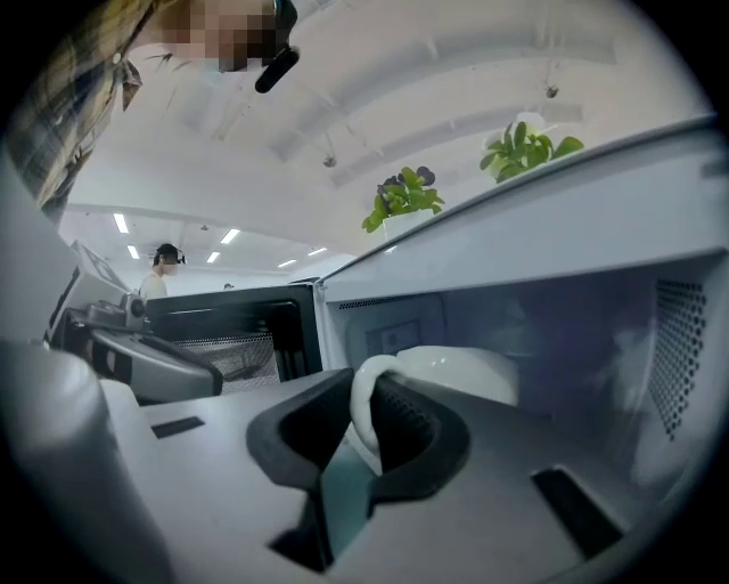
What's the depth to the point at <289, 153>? 2395mm
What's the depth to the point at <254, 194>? 2261mm
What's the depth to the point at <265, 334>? 215mm
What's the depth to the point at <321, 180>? 3275mm
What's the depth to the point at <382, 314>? 286mm
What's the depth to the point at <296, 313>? 221mm
